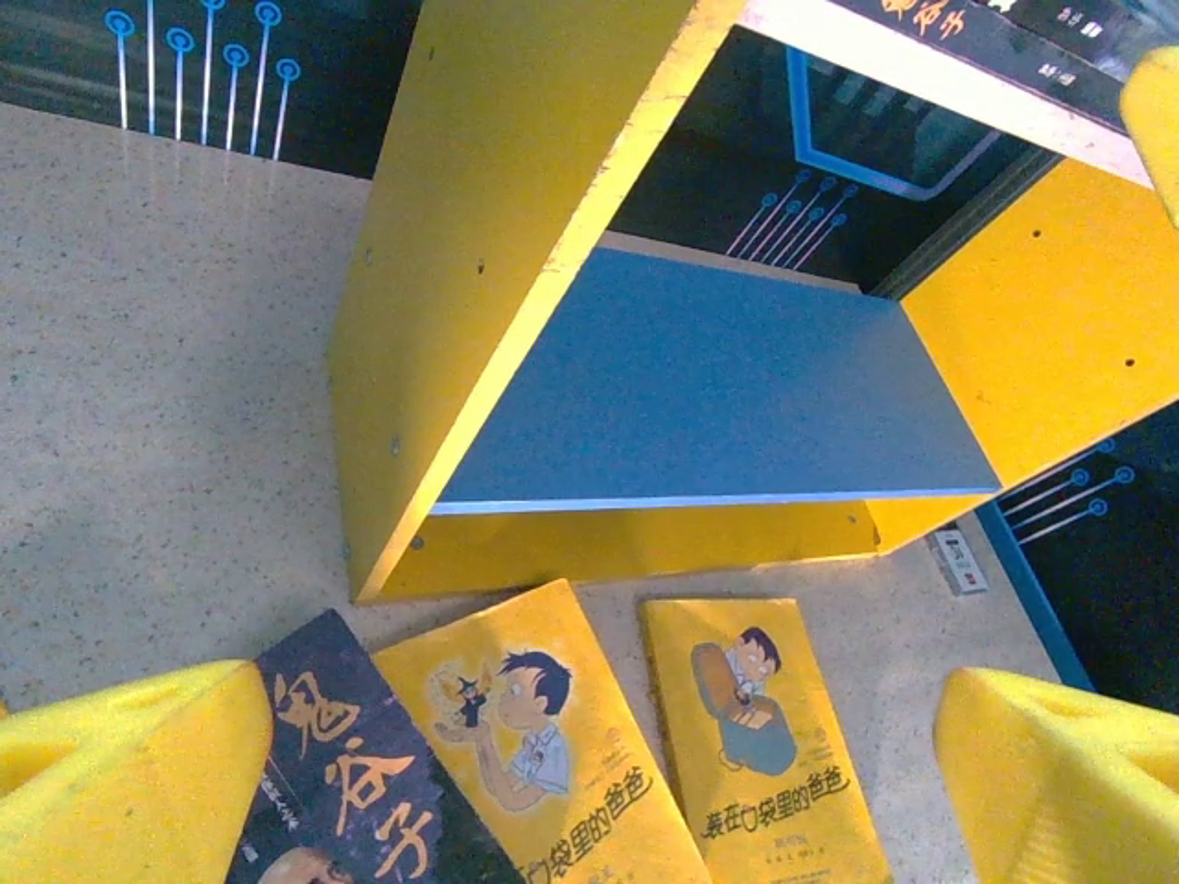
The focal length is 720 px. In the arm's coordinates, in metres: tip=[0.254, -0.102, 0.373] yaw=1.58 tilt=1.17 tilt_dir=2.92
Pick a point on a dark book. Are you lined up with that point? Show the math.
Dark book: at (358, 805)
Going straight down, the gripper lands: below the image
Error right in the image ≈ 0.034 m
Error up in the image ≈ 0.041 m
Image right, in the arm's axes = (cos(yaw), sin(yaw)) = (cos(1.58), sin(1.58)) = (-0.009, 1.000)
Image up, in the arm's axes = (-sin(yaw), cos(yaw)) = (-1.000, -0.009)
Move = error right · image right + error up · image up = 0.034 · (-0.009, 1.000) + 0.041 · (-1.000, -0.009) = (-0.041, 0.034) m
Target = tip + move = (0.254, -0.102) + (-0.041, 0.034) = (0.213, -0.068) m
Distance to move = √((-0.041)² + 0.034²) = 0.053 m
Lined up (within 0.02 m)? 0.053 ≥ 0.02, so no
